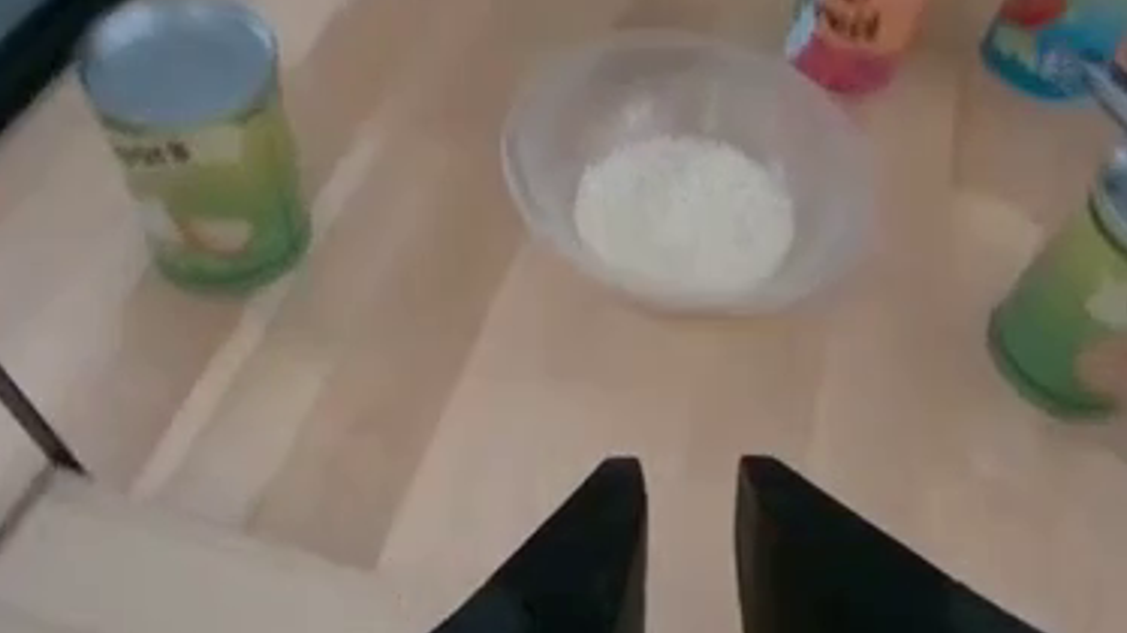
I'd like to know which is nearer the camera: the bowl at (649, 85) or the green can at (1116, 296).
green can
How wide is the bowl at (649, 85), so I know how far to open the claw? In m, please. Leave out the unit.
0.156
